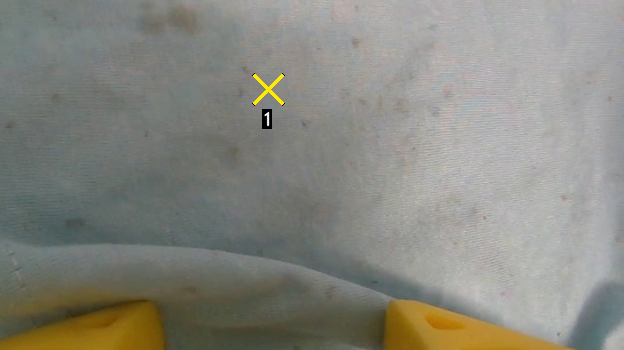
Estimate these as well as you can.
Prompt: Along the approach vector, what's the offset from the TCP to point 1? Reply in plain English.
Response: Moving straight along its axis, the tool tip reaches the level of point 1 after 3.1 cm.

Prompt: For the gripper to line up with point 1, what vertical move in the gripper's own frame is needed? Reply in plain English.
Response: According to the wrist camera, point 1 sits relative to the claw's center line at 4.1 cm up.

